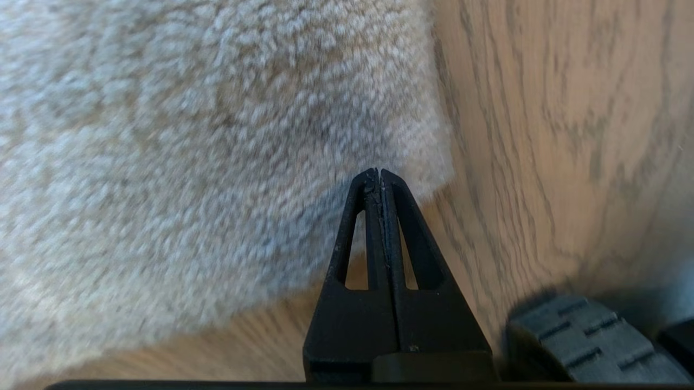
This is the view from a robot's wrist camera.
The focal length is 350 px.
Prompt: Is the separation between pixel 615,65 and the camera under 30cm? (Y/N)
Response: Y

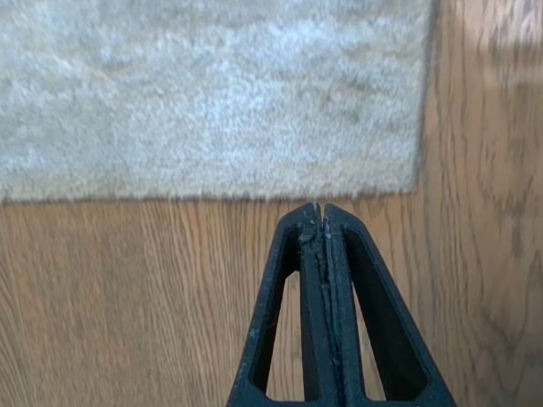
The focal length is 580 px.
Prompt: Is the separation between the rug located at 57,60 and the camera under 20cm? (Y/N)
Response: N

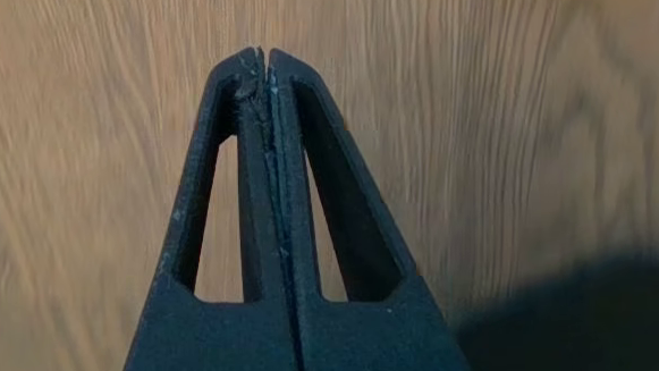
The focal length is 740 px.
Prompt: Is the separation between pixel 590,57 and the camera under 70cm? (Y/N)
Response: Y

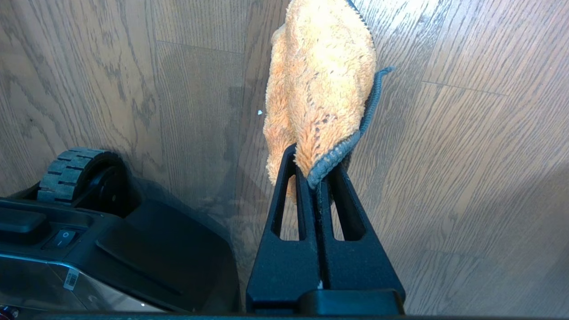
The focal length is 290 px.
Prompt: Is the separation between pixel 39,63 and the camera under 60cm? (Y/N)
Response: Y

